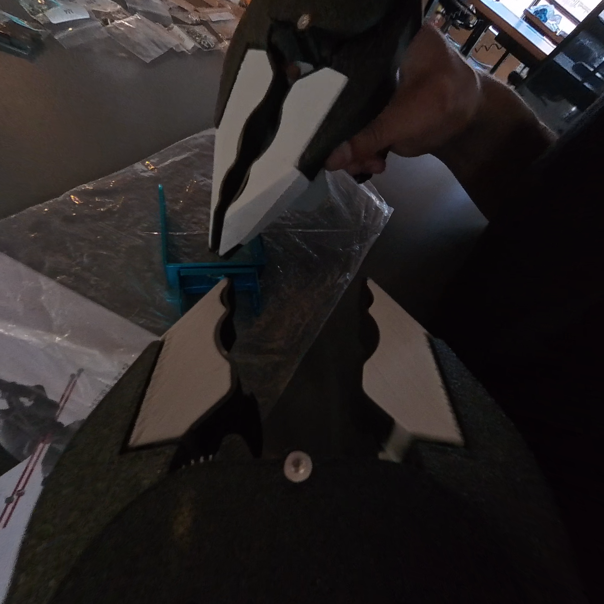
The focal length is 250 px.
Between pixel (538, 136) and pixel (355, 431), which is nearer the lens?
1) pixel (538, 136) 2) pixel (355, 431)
2)
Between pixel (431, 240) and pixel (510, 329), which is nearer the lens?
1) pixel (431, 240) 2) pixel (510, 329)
2)
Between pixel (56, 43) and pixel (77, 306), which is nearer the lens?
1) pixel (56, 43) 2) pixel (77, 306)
2)
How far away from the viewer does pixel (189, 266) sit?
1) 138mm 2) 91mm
1)
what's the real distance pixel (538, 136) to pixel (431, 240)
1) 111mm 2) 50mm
1)
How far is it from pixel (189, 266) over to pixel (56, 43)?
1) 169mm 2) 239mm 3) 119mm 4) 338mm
2)
